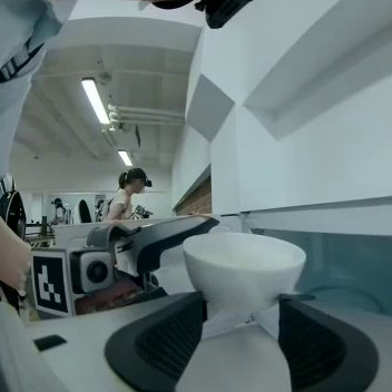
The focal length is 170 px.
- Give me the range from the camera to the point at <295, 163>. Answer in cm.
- 53 centimeters
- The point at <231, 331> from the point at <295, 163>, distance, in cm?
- 56 centimeters
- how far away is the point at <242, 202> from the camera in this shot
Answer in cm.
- 57 centimeters
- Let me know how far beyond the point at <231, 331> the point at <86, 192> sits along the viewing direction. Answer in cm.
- 502 centimeters
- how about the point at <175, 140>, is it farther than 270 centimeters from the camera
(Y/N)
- Y
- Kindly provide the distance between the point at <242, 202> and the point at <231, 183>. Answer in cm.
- 11 centimeters
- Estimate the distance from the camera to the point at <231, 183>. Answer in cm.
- 64 centimeters
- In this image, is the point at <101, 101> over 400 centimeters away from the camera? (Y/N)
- N
